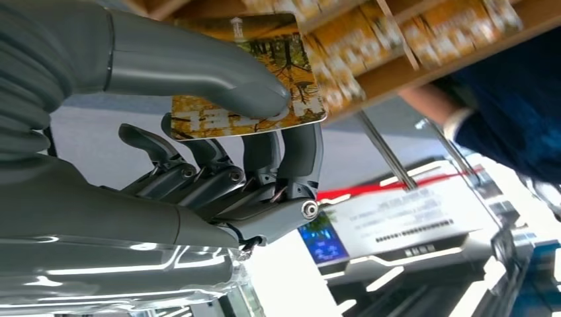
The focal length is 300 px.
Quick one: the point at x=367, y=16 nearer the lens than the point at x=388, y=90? yes
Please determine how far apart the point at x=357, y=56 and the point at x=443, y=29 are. 0.075 m
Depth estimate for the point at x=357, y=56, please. It's 0.227 m away.
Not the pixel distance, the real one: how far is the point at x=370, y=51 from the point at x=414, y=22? Straight line: 0.049 m.
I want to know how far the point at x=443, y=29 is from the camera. Roughly 0.234 m from the viewpoint.
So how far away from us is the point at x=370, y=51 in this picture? About 0.224 m.
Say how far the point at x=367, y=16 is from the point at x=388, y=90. Roughly 0.076 m.
